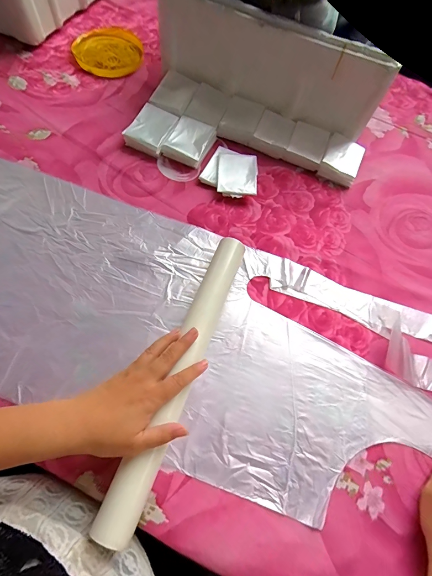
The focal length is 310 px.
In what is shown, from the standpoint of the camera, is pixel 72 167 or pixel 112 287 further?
pixel 72 167

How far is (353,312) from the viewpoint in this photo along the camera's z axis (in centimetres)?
43.8

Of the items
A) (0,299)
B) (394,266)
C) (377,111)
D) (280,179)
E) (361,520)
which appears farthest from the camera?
(377,111)

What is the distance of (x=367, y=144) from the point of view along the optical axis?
1.927ft

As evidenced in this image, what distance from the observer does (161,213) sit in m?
0.483

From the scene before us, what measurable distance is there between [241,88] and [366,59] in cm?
19.4

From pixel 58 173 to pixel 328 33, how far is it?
17.96 inches

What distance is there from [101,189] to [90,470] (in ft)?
1.286

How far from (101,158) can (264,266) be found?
1.067 feet

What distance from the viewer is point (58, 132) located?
521 millimetres

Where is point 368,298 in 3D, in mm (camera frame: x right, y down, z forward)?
(220, 15, 446)

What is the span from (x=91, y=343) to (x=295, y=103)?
0.505m

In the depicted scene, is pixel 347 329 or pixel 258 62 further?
pixel 258 62

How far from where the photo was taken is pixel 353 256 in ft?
1.562

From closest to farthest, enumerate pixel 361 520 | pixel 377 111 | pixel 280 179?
1. pixel 361 520
2. pixel 280 179
3. pixel 377 111

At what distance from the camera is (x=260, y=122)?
1.784 feet

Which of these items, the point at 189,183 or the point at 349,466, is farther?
the point at 189,183

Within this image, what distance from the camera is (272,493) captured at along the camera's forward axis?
0.339m

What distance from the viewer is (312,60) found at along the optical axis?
0.473 metres

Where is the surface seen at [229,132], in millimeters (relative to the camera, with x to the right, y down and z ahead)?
(24, -274, 546)

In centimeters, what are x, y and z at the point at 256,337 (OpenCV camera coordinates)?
(5.4, 6.6, 41.3)

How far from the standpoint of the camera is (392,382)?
39.9cm

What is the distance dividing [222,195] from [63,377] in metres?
0.344
